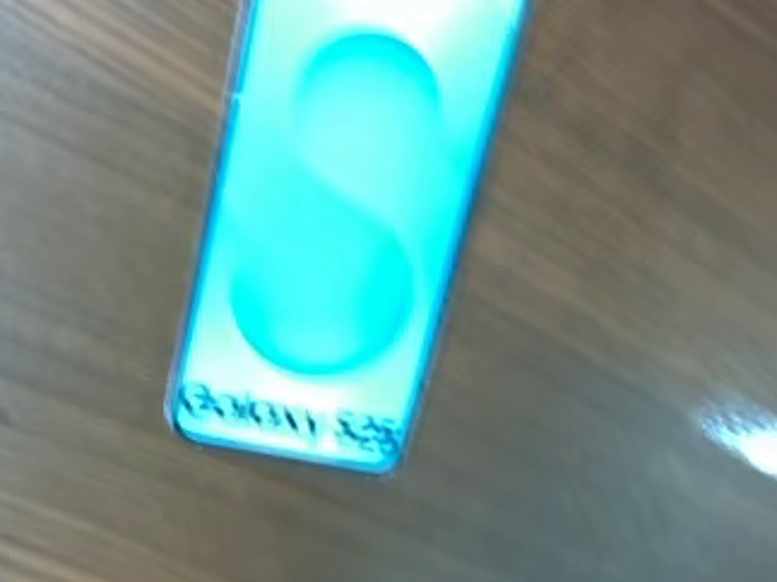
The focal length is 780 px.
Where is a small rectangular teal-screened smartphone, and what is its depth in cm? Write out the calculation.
Pixel: (376, 44)
Opposite edges: (218, 175), (464, 222)
Span in pixels = sqrt((464 - 218)^2 + (222 - 175)^2) = 250 px
Actual span: about 6.7 cm
Distance from the camera = focal length * actual span / span in pixels = 780 * 6.7 / 250 = 20.9 cm
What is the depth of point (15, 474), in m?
0.224
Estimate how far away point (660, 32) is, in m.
0.221
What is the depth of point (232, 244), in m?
0.210
